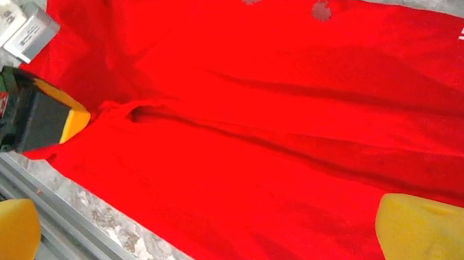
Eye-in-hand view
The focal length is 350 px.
Q1. hmm, the red fabric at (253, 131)... left of my hand or right?
A1. right

Q2. What is the forward (approach-axis) distance from the jaw tips to the red fabric, in centimetres? Just the number.
A2. 16.4

